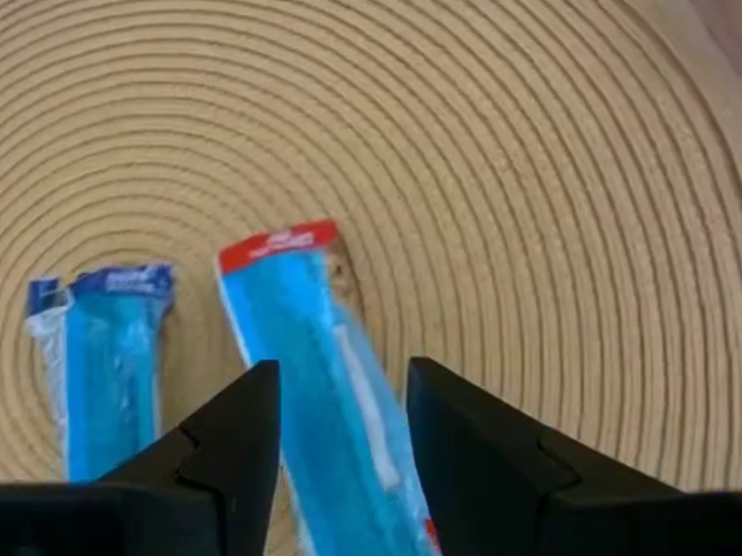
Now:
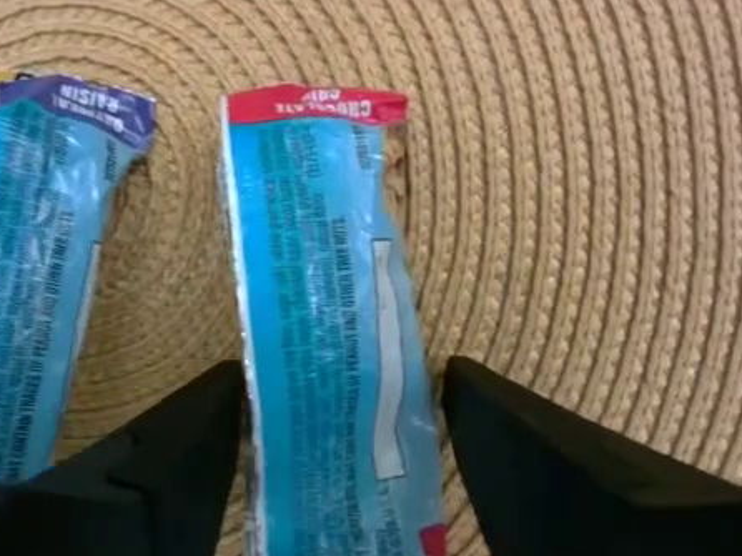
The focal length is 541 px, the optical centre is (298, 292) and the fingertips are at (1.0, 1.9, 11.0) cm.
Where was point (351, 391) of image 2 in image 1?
[344, 430]
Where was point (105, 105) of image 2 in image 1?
[139, 278]
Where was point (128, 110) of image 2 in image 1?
[155, 276]
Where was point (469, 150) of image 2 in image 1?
[392, 242]
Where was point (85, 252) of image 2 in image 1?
[148, 381]
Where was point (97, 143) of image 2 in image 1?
[139, 306]
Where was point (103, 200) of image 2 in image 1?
[152, 343]
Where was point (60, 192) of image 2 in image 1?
[124, 346]
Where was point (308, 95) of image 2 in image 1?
[269, 239]
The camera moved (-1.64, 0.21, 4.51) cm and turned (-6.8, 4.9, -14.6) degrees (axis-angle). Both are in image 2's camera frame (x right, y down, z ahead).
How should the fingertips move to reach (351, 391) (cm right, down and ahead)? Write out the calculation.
In image 1: (344, 430)
Lens distortion: small
With the camera's turn undone = (344, 430) rotated by (6.8, -4.9, 14.6) degrees = (270, 365)
Shift in x = 270 - 351 = -81 px
Pixels from centre = 270 - 298 = -28 px
Depth = (focal length * move right - pixels from centre * move ahead) / shift = (541 * (-1.64) - (-28) * 4.51) / (-81) = (-887.24 - (-126.28)) / (-81) = -760.96 / (-81) = 9.4 cm
Right of the camera = (x - centre x) * depth / focal length = (351 - 298) * 9.4 / 541 = 0.9 cm
Down from the camera = (y - centre y) * depth / focal length = (391 - 292) * 9.4 / 541 = 1.7 cm
Offset = (right, down, depth) - fingertips = (0.9, 1.7, 9.4) - (1.0, 1.9, 11.0) = (-0.1, -0.2, -1.6) cm
Between the fingers? yes
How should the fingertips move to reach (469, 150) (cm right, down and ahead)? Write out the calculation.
In image 1: (392, 242)
Lens distortion: small
With the camera's turn undone = (392, 242) rotated by (6.8, -4.9, 14.6) degrees = (364, 198)
Shift in x = 364 - 469 = -105 px
Pixels from centre = 364 - 298 = 66 px
Depth = (focal length * move right - pixels from centre * move ahead) / shift = (541 * (-1.64) - 66 * 4.51) / (-105) = (-887.24 - 297.66) / (-105) = -1184.9 / (-105) = 11.3 cm
Right of the camera = (x - centre x) * depth / focal length = (469 - 298) * 11.3 / 541 = 3.6 cm
Down from the camera = (y - centre y) * depth / focal length = (150 - 292) * 11.3 / 541 = -3.0 cm
Offset = (right, down, depth) - fingertips = (3.6, -3.0, 11.3) - (1.0, 1.9, 11.0) = (2.6, -4.9, 0.3) cm
Between the fingers? no
